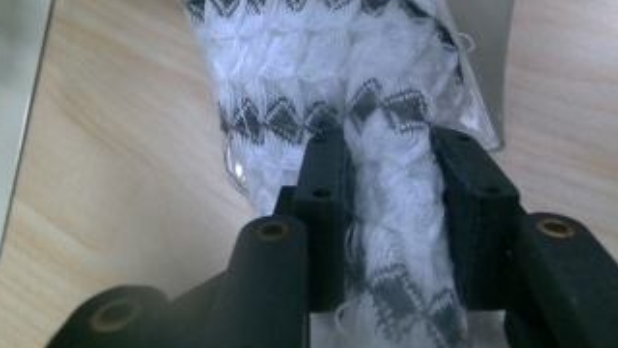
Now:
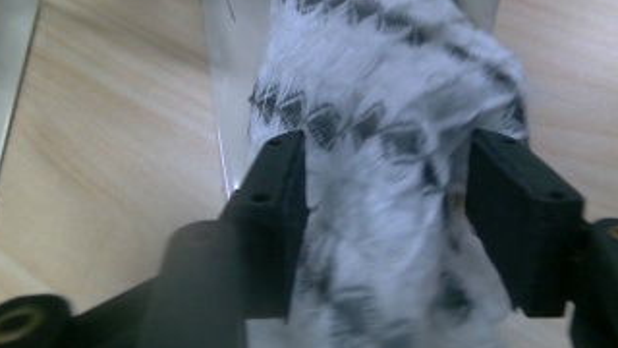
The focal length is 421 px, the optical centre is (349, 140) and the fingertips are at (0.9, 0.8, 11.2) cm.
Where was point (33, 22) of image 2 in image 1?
out of view
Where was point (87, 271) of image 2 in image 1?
[116, 227]
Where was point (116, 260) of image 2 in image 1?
[144, 215]
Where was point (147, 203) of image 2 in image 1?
[172, 161]
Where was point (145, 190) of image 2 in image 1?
[170, 148]
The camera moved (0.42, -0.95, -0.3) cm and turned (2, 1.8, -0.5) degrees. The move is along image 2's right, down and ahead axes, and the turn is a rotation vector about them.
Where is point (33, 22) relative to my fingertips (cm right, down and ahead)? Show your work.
In image 1: out of view, so can't triangulate
Depth by eye ≈ 16.9 cm
Right of the camera ≈ -12.9 cm
Down from the camera ≈ -4.8 cm
From the fingertips = (right, down, depth) - fingertips = (-12.9, -4.8, 16.9) - (0.9, 0.8, 11.2) = (-13.8, -5.6, 5.7) cm
Between the fingers? no
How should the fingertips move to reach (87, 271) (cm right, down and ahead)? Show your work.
In image 1: (116, 227)
Lens distortion: small
Corrected for the turn = (116, 227) rotated by (-2, -1.8, 0.5) degrees = (96, 242)
Shift in y = 242 - 271 = -29 px
Pixels from centre = 242 - 140 = 102 px
Depth = (focal length · move down - pixels from centre · move ahead) / shift = (421 · (-0.95) - 102 · (-0.3)) / (-29) = (-399.95 - (-30.6)) / (-29) = -369.35 / (-29) = 12.7 cm
Right of the camera = (x - centre x) · depth / focal length = (87 - 349) · 12.7 / 421 = -7.9 cm
Down from the camera = (y - centre y) · depth / focal length = (271 - 140) · 12.7 / 421 = 4.0 cm
From the fingertips = (right, down, depth) - fingertips = (-7.9, 4.0, 12.7) - (0.9, 0.8, 11.2) = (-8.8, 3.2, 1.5) cm
Between the fingers? no
